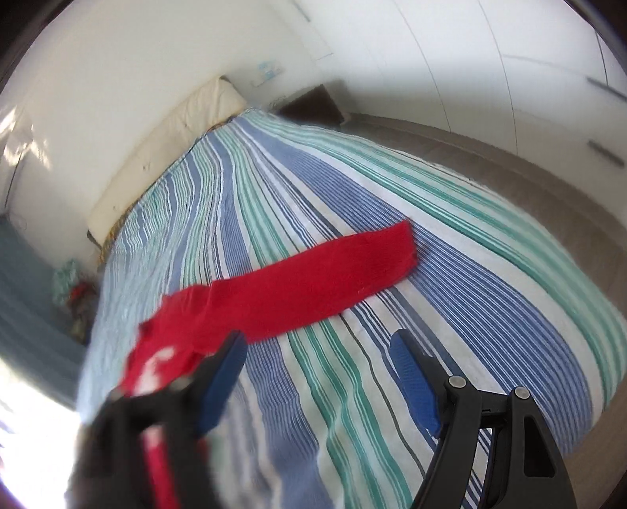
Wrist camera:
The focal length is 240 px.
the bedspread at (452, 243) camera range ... 0.19 meters
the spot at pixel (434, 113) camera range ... 0.96 meters
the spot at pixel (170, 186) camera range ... 1.34 meters
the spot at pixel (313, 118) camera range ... 1.46 meters
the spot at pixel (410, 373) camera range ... 0.08 meters
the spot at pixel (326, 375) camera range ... 0.21 meters
